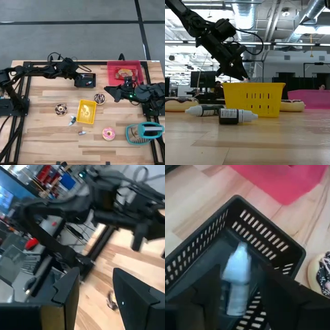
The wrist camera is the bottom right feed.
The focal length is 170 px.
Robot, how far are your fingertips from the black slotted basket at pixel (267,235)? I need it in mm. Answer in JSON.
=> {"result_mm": 126}
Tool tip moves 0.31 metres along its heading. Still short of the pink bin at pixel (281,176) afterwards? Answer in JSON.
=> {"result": false}
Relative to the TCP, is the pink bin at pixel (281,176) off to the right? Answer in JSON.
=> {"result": true}
